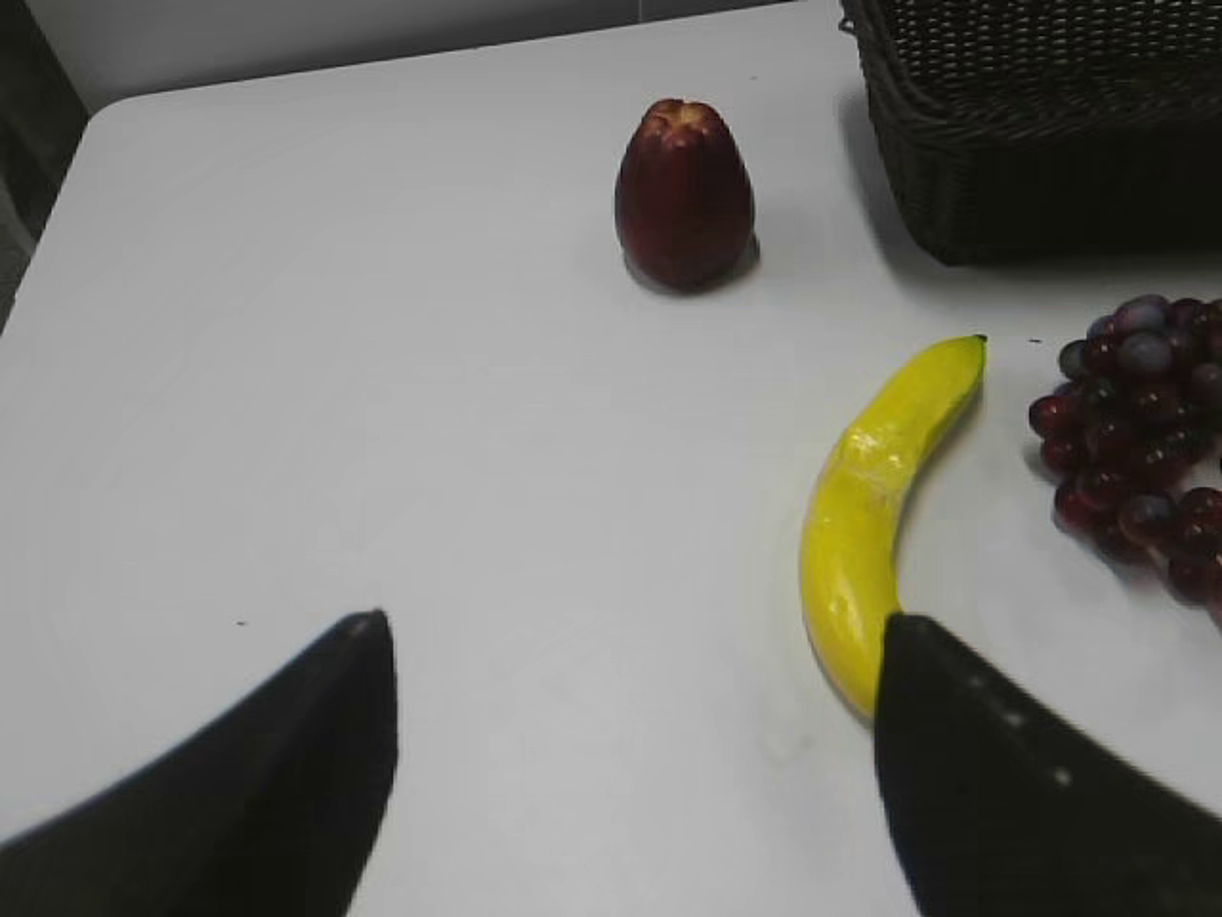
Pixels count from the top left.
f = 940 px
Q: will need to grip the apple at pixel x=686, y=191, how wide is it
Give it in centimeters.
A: About 6.6 centimeters
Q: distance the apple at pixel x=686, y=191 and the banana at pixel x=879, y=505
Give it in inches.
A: About 6.8 inches
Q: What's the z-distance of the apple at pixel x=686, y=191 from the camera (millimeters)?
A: About 433 millimeters
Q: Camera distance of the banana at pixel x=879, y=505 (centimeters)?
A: About 35.2 centimeters
